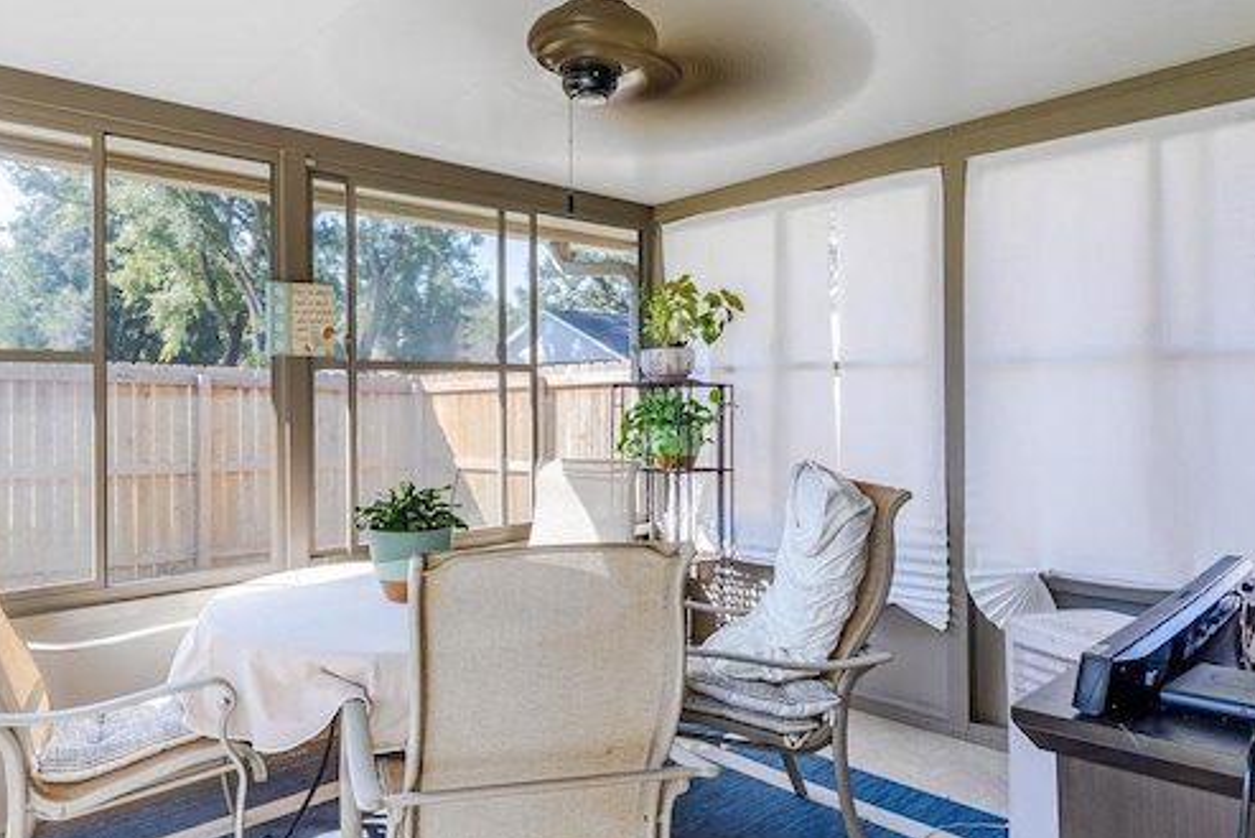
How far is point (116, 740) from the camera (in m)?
2.096
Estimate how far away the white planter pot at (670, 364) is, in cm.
376.4
